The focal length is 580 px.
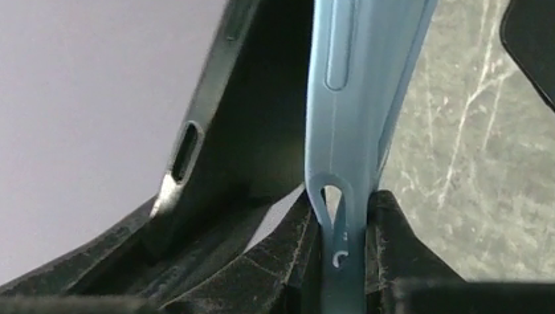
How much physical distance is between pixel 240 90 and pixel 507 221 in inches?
12.53

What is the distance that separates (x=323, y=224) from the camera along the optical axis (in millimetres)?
115

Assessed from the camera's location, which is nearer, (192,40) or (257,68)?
(257,68)

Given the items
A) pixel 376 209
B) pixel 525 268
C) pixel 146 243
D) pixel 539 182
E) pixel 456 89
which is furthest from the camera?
pixel 456 89

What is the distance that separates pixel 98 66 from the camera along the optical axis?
677 millimetres

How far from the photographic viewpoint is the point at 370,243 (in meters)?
0.110

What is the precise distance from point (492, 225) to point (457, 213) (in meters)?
0.046

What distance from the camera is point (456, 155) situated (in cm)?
43.7

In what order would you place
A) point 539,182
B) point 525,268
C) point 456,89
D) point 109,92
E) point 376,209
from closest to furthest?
point 376,209
point 539,182
point 525,268
point 456,89
point 109,92

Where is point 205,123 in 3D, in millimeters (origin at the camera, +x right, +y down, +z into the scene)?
(-14, -7, 123)

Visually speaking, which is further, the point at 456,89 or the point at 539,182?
the point at 456,89

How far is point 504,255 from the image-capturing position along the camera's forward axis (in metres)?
0.397

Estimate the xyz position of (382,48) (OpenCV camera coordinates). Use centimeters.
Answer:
(1.7, -1.8, 9.2)

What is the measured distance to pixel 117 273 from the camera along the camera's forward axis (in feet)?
0.447

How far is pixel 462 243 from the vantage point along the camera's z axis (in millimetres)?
448

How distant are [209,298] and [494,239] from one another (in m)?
0.368

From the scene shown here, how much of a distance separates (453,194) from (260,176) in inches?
13.12

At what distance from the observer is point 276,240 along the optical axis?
105 mm

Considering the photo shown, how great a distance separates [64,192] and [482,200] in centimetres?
49.6

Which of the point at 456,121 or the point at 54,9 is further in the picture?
the point at 54,9

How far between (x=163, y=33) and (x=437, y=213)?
1.265 feet

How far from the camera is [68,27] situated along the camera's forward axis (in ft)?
2.146

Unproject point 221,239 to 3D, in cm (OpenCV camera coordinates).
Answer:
(-1.4, 2.1, 15.4)
